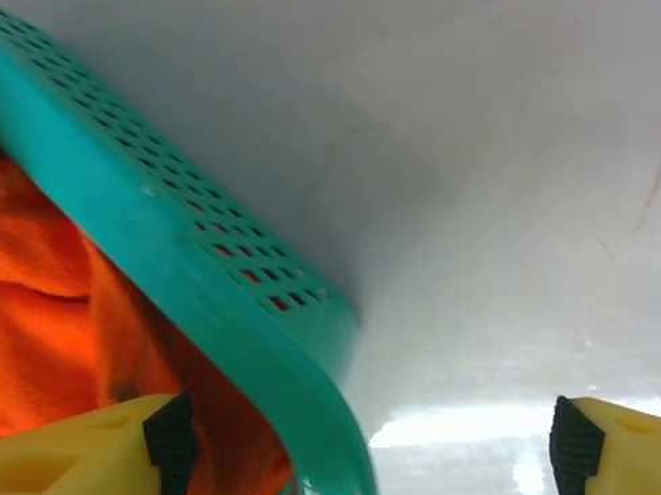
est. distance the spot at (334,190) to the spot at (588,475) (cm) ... 13
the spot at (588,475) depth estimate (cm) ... 8
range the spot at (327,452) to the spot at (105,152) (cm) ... 6
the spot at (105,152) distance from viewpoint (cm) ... 10
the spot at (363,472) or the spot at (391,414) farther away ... spot at (391,414)
